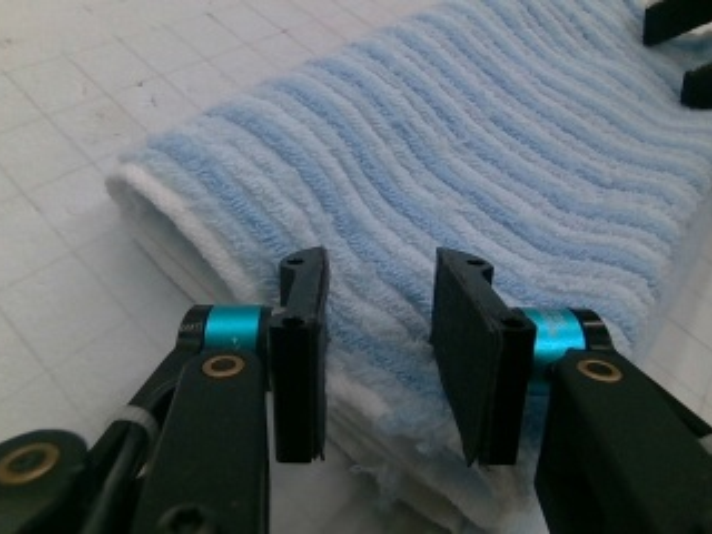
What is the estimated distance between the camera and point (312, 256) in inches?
3.81

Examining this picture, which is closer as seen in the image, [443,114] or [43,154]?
[43,154]

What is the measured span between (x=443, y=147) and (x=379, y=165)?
3.6cm

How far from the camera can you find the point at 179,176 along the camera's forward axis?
10.3 cm

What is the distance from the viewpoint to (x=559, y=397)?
6.8 cm

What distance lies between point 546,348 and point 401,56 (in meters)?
0.136

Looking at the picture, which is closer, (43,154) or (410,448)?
(410,448)

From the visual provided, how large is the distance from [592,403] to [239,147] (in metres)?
0.090

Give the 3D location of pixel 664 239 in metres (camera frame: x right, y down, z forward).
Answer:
(0.099, -0.009, 0.159)

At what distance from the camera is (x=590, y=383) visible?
0.066m

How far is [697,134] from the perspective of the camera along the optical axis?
7.47 inches

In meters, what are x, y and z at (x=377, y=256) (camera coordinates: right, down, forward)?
(0.005, -0.002, 0.114)

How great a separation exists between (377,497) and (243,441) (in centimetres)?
4.7

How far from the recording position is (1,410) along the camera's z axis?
0.305 feet

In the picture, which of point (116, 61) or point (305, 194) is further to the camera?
point (116, 61)

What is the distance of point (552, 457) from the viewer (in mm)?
71

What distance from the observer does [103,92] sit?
0.497ft

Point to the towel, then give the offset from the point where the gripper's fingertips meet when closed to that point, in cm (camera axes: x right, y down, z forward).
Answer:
[483, 143], offset (4.2, -5.2, 6.4)
